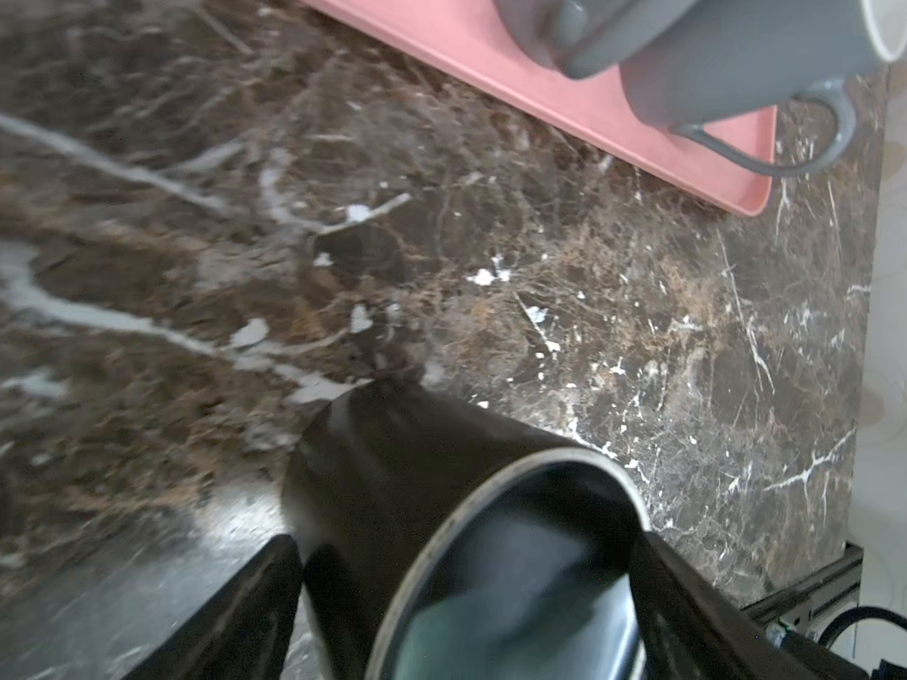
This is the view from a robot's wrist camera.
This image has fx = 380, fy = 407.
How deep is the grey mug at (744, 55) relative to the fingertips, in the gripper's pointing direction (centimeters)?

approx. 14.5 centimeters

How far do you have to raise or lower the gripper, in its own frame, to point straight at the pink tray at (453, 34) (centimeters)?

12.5 centimeters up

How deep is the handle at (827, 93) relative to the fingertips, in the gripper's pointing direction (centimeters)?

approx. 13.5 centimeters

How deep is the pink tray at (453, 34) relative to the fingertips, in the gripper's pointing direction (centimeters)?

approx. 14.2 centimeters

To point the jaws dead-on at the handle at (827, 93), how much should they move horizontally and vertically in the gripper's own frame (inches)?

6.5 inches to the right, then 4.1 inches up

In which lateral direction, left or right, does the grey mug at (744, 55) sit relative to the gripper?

right

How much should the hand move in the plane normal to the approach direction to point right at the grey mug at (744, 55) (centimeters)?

13.1 centimeters to the right, then 11.9 centimeters up

